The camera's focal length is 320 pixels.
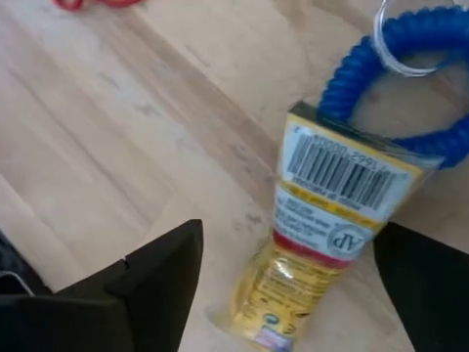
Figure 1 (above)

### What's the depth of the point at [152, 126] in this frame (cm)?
12.7 cm

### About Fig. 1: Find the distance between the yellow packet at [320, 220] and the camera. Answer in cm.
8.1 cm

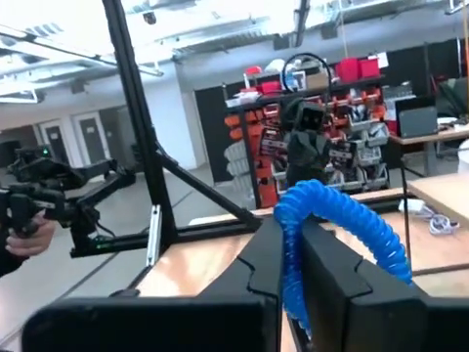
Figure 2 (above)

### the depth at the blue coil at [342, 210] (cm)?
10.1 cm

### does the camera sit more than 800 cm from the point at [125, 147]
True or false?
False

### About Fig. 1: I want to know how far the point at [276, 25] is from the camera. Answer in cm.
9.4 cm

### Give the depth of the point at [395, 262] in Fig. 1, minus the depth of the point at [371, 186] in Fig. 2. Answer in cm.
-212.5 cm

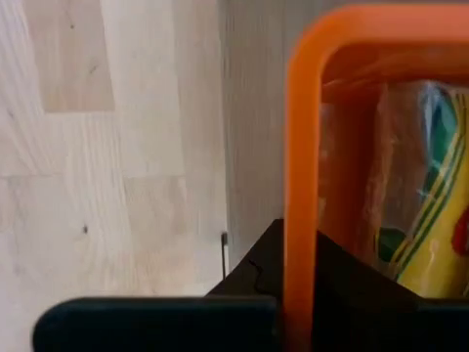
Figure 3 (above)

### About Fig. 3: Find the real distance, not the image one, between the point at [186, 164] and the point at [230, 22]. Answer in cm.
10.8 cm

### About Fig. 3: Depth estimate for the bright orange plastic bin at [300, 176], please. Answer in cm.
5.9 cm

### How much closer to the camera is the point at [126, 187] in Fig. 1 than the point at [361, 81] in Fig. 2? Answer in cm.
197.4 cm

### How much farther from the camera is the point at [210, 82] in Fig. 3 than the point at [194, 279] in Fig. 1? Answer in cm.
13.6 cm

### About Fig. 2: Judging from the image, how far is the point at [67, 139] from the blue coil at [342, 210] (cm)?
532.3 cm

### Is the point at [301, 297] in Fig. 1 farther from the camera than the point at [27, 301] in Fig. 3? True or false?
False

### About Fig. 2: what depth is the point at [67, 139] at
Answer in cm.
478.5 cm

